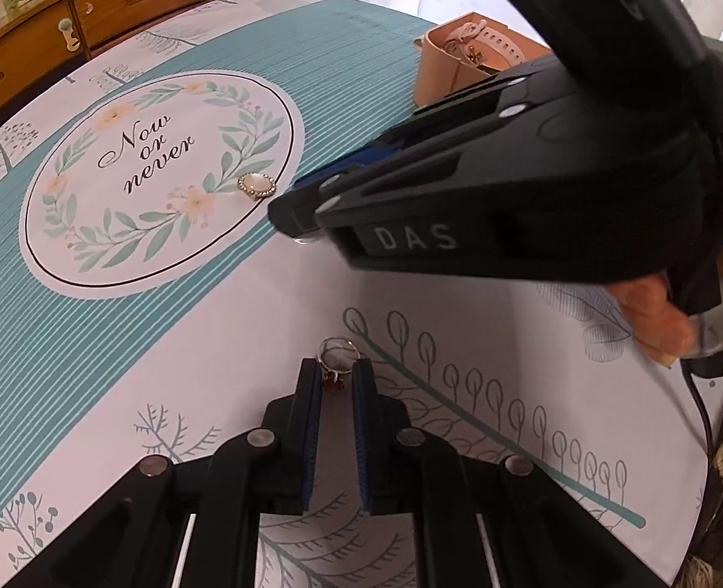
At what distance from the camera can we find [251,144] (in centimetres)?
18.7

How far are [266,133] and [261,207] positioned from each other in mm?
61

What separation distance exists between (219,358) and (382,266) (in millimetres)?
86

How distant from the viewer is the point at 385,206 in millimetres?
65

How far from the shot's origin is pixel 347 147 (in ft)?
0.628

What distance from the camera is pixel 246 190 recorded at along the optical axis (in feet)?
0.544

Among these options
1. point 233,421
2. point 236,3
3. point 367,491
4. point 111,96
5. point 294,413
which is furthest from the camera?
point 236,3

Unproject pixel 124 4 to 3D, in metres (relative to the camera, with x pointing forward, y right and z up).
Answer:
(0.462, -0.537, 0.663)

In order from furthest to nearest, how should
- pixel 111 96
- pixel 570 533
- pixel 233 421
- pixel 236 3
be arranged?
pixel 236 3, pixel 111 96, pixel 233 421, pixel 570 533

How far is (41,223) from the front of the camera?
5.80 inches

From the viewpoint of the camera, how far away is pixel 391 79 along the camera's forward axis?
0.768 ft

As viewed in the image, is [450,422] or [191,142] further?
[191,142]

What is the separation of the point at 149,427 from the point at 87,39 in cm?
89.5

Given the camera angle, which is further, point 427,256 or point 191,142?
point 191,142

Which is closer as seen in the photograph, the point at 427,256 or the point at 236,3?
the point at 427,256

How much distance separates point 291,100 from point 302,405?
200 mm

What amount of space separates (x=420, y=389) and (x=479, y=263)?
0.277 ft

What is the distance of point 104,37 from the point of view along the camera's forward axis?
48.9 cm

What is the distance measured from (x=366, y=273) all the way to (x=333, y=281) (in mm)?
15

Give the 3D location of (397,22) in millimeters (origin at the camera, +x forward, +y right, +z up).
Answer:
(300, 45, 292)

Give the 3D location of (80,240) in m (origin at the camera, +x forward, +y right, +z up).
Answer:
(0.146, -0.153, 0.027)

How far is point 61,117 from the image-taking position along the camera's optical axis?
0.196 meters

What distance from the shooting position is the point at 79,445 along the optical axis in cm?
10.4
